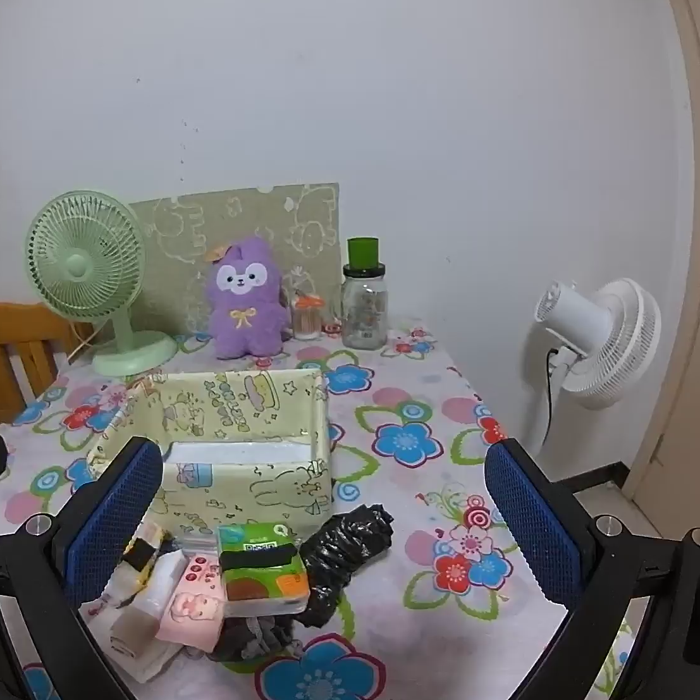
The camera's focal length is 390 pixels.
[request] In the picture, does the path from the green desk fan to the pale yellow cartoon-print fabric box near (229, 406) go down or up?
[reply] Down.
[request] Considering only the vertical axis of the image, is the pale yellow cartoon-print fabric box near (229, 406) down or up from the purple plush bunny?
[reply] Down.
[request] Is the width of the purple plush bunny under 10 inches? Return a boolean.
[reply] True
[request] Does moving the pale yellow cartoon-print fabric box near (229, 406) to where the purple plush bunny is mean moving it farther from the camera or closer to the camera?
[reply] Farther.
